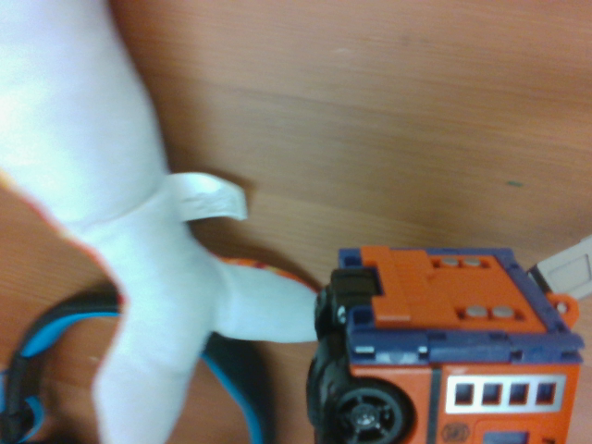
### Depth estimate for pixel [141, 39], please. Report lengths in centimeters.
20.8 cm

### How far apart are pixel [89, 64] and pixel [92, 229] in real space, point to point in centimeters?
5.6 cm

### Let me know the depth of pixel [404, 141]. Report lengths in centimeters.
20.2 cm

